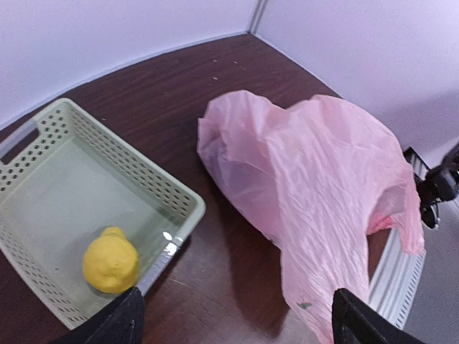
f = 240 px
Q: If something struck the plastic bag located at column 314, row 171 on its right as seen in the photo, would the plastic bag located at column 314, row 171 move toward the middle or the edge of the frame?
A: the middle
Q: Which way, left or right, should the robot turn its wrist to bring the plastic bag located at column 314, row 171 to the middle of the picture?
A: right
